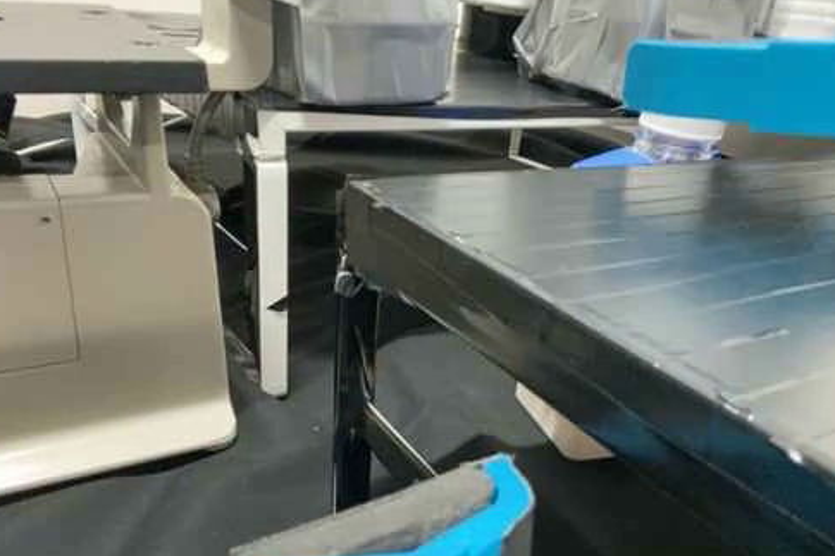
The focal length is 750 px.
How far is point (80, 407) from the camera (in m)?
0.354
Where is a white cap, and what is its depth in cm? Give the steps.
Position in the image: (680, 126)
Edges: (639, 122), (722, 132)
Span in the image = √((722 − 639)² + (132 − 122)²) = 84 px
Physical span ≈ 3.7 cm
Distance from the camera = focal length × physical span ÷ span in the image = 750 × 3.7 ÷ 84 = 33.0 cm
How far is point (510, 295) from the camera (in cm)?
19.3
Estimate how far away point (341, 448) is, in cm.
31.2
